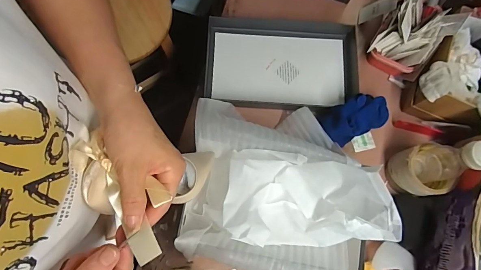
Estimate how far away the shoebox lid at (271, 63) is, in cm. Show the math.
Endpoints: (205, 60), (358, 69)
Real size: about 32.1 cm
Size in pixels = sqrt((358 - 205)^2 + (69 - 60)^2) = 153 px
Focal length: about 320 px
Distance from the camera = focal length * real size / size in pixels = 320 * 32.1 / 153 = 67.1 cm
